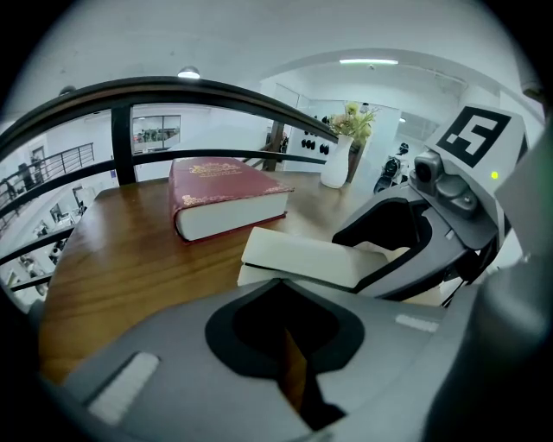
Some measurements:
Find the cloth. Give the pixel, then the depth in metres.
not in the image
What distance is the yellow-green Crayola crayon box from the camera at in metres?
can't see any yellow-green Crayola crayon box
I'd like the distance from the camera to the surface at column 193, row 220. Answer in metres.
0.129
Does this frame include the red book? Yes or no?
yes
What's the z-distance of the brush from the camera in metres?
not in view
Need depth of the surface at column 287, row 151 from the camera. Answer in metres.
3.721
